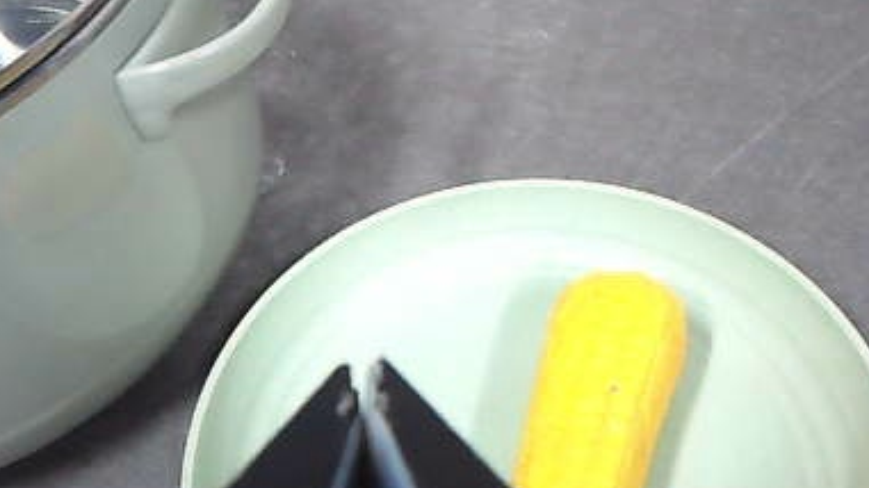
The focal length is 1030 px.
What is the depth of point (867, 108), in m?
0.384
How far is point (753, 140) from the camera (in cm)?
38.4
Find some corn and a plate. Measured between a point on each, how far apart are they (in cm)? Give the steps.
Corn: at (603, 411), depth ≈ 27.3 cm
Plate: at (758, 470), depth ≈ 29.2 cm
Offset across the image ≈ 5.2 cm
Depth offset = 29.2 − 27.3 = 1.9 cm
Straight-line distance = √(offset across the image² + depth offset²) = √(5.2² + 1.9²) = 5.5 cm
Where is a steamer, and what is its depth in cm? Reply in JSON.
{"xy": [7, 240], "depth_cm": 26.3}
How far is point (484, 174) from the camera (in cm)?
39.4
